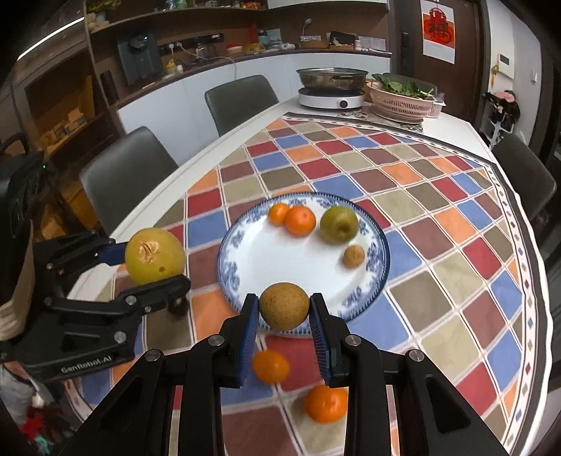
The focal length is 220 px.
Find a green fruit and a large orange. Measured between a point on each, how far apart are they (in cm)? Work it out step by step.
Green fruit: at (339, 220), depth ~ 25.1 cm
Large orange: at (298, 222), depth ~ 27.6 cm
Gap in the image plane ~ 4.7 cm
Depth gap = 27.6 - 25.1 = 2.5 cm
Total distance = sqrt(gap in the image plane**2 + depth gap**2) = sqrt(4.7**2 + 2.5**2) = 5.3 cm
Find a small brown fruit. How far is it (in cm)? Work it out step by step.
Position in the image: (353, 257)
Opposite edges: (353, 245), (353, 268)
Size in pixels = 268 - 245 = 23 px
Actual size ~ 2.7 cm
Distance from the camera = focal length * actual size / size in pixels = 220 * 2.7 / 23 = 25.8 cm
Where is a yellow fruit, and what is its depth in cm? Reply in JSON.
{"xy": [154, 255], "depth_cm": 12.3}
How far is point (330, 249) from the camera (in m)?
0.274
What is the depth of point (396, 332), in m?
0.197
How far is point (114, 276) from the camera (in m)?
0.290
